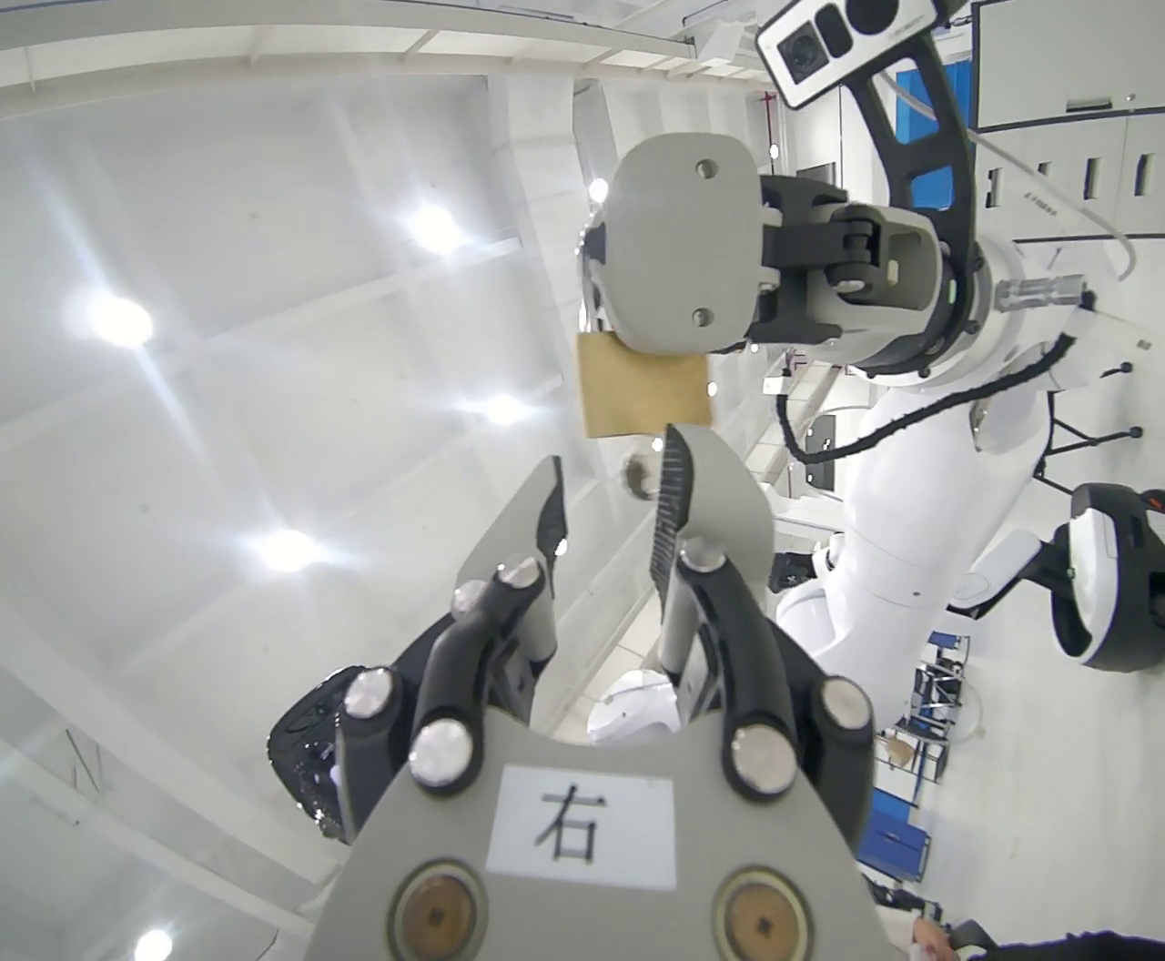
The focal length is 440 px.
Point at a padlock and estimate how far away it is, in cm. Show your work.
Pixel: (643, 396)
Endpoints: (578, 385), (708, 379)
Apparent span = sqrt((708 - 578)^2 + (385 - 379)^2) = 130 px
Actual span: about 4.0 cm
Distance from the camera = focal length * actual span / apparent span = 440 * 4.0 / 130 = 13.5 cm
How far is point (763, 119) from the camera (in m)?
5.303
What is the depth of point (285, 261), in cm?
240.5
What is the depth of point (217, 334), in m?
2.223
